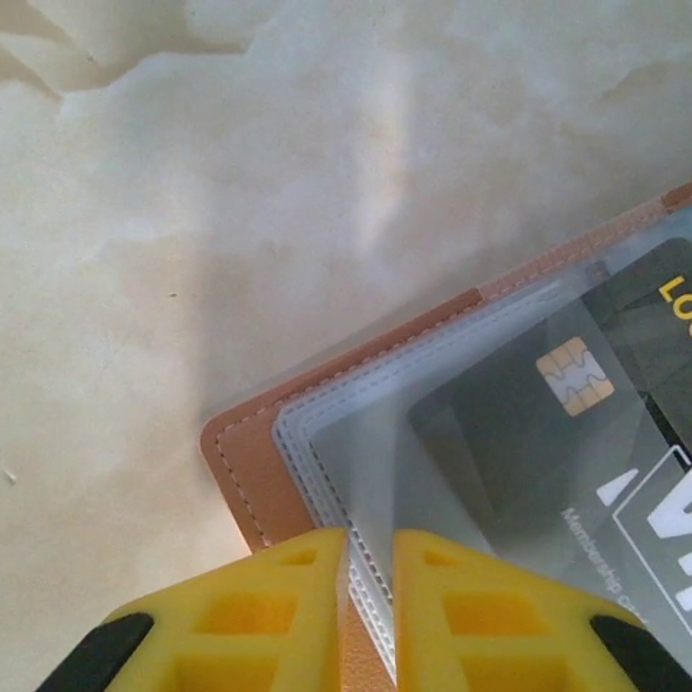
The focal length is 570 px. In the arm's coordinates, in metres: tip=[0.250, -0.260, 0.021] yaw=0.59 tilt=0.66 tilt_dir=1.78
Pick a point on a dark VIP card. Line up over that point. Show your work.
Dark VIP card: at (591, 434)
Going straight down, the gripper lands at: (367, 556)
Gap right in the picture ≈ 0.037 m
Gap up in the picture ≈ 0.021 m
Picture right, in the arm's axes = (cos(yaw), sin(yaw)) = (cos(0.59), sin(0.59)) = (0.831, 0.556)
Picture up, in the arm's axes = (-sin(yaw), cos(yaw)) = (-0.556, 0.831)
Move = gap right · picture right + gap up · picture up = 0.037 · (0.831, 0.556) + 0.021 · (-0.556, 0.831) = (0.019, 0.038) m
Target = tip + move = (0.250, -0.260) + (0.019, 0.038) = (0.269, -0.222) m
Distance to move = √(0.019² + 0.038²) = 0.042 m
Lined up before the move (within 0.02 m)? 0.042 ≥ 0.02, so no
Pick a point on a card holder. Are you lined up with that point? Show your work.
Card holder: at (238, 462)
Going straight down, the gripper lands at: (367, 556)
Gap right in the picture ≈ -0.022 m
Gap up in the picture ≈ 0.016 m
Picture right, in the arm's axes = (cos(yaw), sin(yaw)) = (cos(0.59), sin(0.59)) = (0.831, 0.556)
Picture up, in the arm's axes = (-sin(yaw), cos(yaw)) = (-0.556, 0.831)
Move = gap right · picture right + gap up · picture up = -0.022 · (0.831, 0.556) + 0.016 · (-0.556, 0.831) = (-0.027, 0.001) m
Target = tip + move = (0.250, -0.260) + (-0.027, 0.001) = (0.223, -0.259) m
Distance to move = √((-0.027)² + 0.001²) = 0.027 m
Lined up (within 0.02 m)? 0.027 ≥ 0.02, so no
